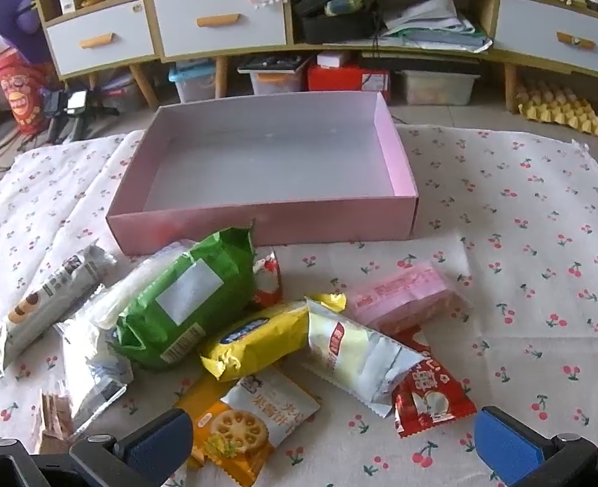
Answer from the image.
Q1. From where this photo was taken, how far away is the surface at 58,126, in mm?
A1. It's 1258 mm away.

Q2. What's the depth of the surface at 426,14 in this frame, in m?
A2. Approximately 1.003 m.

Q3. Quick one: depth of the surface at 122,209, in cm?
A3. I'd say 35.5 cm.

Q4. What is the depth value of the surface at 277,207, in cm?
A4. The depth is 32.0 cm.

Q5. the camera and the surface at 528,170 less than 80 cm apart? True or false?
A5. true

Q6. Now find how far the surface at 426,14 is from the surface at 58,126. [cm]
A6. ~117.1 cm

